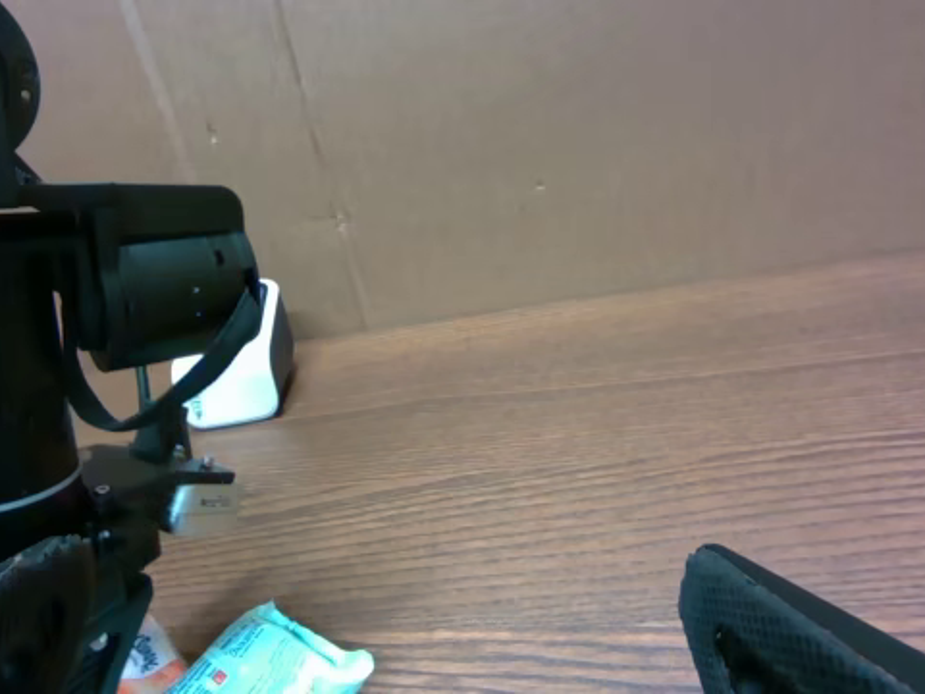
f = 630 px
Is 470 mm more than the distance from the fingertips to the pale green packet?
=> yes
